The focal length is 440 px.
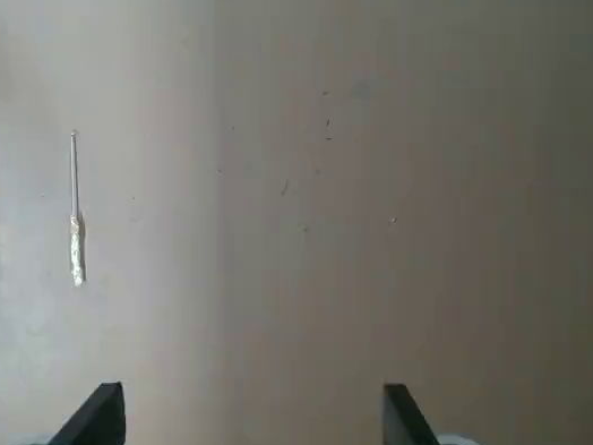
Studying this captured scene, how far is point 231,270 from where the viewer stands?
1.861 ft

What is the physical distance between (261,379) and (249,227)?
0.21 m

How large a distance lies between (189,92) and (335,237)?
0.849ft

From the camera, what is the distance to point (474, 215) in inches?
22.67

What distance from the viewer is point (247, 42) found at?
0.54 meters

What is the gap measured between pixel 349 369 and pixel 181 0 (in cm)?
51.7

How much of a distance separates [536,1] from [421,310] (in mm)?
411

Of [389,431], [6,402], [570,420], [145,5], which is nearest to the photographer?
[389,431]

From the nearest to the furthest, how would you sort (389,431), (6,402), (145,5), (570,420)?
1. (389,431)
2. (145,5)
3. (6,402)
4. (570,420)

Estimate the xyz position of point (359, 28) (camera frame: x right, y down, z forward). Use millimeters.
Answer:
(77, -238, 547)

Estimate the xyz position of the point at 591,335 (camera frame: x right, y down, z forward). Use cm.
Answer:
(39.9, 15.4, 59.9)

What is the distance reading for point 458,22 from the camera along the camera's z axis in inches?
21.71

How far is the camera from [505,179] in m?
0.57

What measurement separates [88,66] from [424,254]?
1.596 feet

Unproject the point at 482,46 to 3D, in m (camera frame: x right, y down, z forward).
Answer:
(0.231, -0.218, 0.556)

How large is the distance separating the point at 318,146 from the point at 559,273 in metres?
0.36

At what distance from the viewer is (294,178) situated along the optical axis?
560 mm

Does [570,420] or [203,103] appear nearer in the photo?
[203,103]

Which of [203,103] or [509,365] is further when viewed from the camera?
[509,365]

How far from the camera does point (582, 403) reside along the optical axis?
1.993 feet

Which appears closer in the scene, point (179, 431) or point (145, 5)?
point (145, 5)

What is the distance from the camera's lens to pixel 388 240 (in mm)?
574

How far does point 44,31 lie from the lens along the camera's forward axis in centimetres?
52.8
